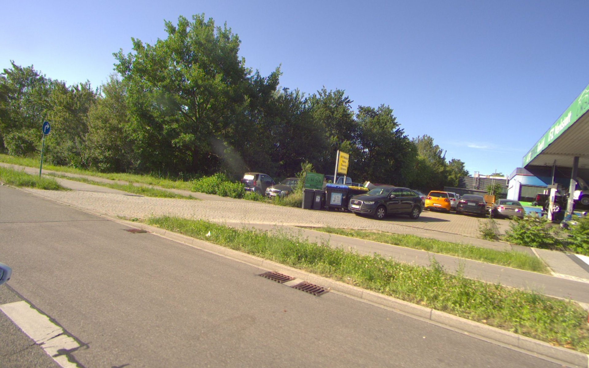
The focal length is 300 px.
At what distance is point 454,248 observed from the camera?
873cm

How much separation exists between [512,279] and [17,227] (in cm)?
1037

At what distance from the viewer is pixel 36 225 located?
669cm

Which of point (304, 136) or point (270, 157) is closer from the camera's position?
point (270, 157)

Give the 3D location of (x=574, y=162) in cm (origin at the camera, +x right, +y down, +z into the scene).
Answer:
(2049, -213, 2230)

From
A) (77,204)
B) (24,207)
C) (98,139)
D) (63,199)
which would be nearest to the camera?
(24,207)

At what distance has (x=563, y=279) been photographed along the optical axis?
22.3 feet

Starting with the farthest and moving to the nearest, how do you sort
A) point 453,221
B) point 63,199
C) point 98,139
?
point 98,139 → point 453,221 → point 63,199

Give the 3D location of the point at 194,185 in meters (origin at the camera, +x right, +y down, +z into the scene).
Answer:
(-7.19, -0.43, 21.37)

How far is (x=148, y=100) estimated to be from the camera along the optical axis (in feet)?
69.0

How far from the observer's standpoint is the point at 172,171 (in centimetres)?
2448

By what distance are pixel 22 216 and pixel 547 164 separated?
107ft

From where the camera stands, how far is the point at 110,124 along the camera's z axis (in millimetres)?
22664

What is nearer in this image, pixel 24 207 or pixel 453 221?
pixel 24 207

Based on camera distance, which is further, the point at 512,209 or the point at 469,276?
the point at 512,209

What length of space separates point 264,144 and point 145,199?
43.6ft

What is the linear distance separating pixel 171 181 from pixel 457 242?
19304mm

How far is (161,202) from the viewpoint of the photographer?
42.6 ft

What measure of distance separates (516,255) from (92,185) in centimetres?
1903

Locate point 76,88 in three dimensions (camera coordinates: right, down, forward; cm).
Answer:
(-2044, -926, 2819)

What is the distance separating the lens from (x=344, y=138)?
123ft

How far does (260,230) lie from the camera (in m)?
9.05

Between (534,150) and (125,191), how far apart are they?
27.4 m
